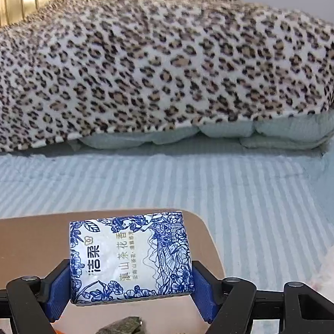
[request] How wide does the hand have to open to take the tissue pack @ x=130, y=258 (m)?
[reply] 0.055 m
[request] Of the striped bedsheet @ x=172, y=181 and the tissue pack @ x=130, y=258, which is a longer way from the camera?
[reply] The striped bedsheet
